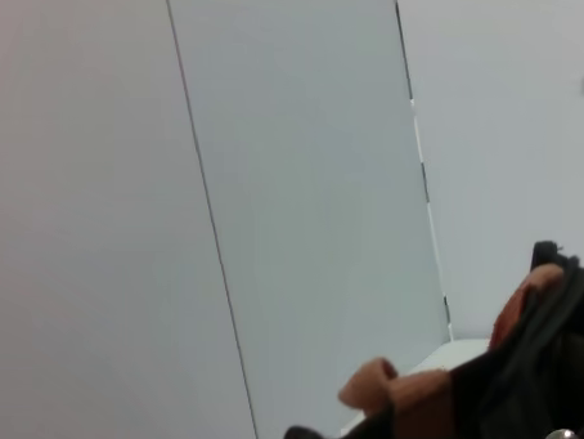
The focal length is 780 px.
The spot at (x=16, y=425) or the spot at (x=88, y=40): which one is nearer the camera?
the spot at (x=16, y=425)
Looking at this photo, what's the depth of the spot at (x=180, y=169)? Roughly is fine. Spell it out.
fifty-seven centimetres
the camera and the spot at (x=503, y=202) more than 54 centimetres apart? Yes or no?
yes
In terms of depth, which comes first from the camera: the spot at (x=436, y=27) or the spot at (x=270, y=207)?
the spot at (x=270, y=207)
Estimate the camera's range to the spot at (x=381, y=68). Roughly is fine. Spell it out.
eighty-seven centimetres
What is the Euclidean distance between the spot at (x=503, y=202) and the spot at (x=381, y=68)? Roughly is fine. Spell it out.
twenty centimetres
